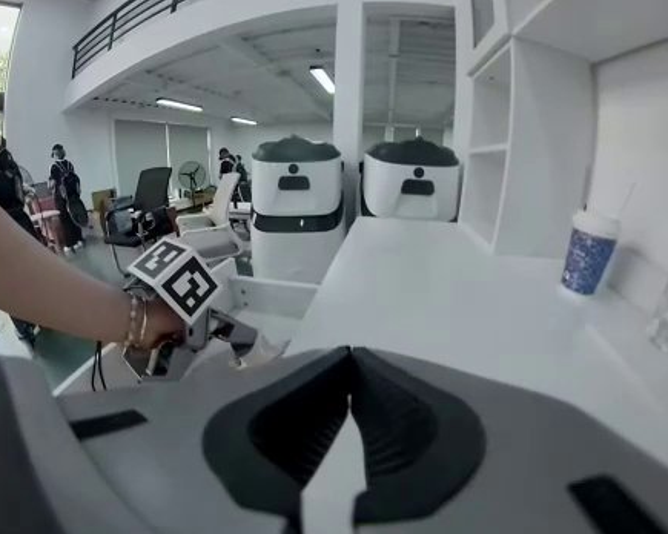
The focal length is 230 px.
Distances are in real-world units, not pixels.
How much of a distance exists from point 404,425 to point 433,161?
46.65 inches

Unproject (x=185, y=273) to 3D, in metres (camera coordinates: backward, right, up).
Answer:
(-0.243, -0.169, -0.012)

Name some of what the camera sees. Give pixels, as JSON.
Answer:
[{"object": "cup", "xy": [587, 252]}]

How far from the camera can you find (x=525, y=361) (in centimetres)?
19.8

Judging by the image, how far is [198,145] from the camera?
4.657 m

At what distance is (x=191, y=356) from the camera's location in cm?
27.2

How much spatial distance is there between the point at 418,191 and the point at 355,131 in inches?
37.54

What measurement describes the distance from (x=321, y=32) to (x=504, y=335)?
129.48 inches

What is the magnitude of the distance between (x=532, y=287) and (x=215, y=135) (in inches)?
228.45

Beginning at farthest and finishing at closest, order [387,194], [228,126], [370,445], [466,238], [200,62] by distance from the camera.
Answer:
[228,126]
[200,62]
[387,194]
[466,238]
[370,445]

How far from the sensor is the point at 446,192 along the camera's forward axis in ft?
3.445

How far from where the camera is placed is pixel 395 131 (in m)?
3.754

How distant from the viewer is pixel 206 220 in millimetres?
1775

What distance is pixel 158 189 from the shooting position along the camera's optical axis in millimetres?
1823

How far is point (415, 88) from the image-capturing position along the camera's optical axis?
10.553ft

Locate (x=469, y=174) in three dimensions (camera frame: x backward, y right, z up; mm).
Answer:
(-627, 436, 293)

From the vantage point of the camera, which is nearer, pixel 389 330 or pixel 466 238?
pixel 389 330

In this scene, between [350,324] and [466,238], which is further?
[466,238]
